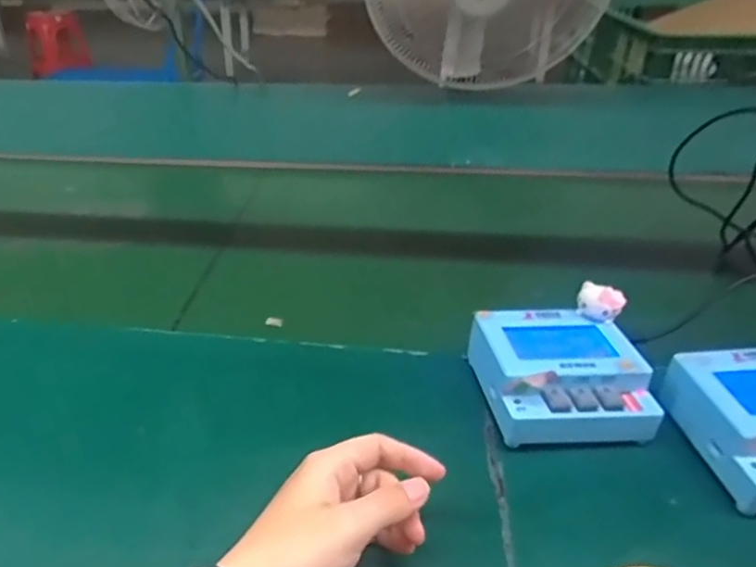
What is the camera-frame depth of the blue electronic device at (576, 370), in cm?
43.0
